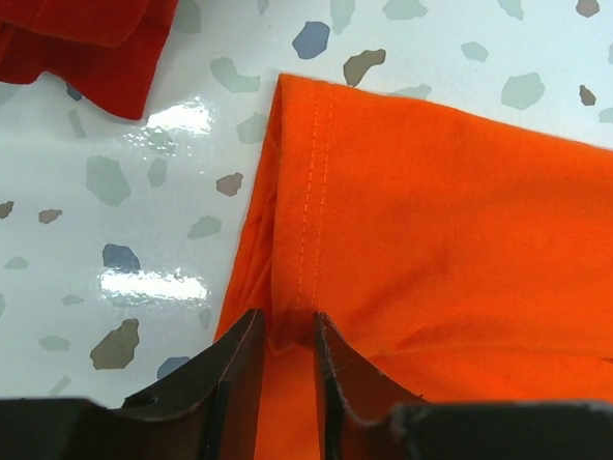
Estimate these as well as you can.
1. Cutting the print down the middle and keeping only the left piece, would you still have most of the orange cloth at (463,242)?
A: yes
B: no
B
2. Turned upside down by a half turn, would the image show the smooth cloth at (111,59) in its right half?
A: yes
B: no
A
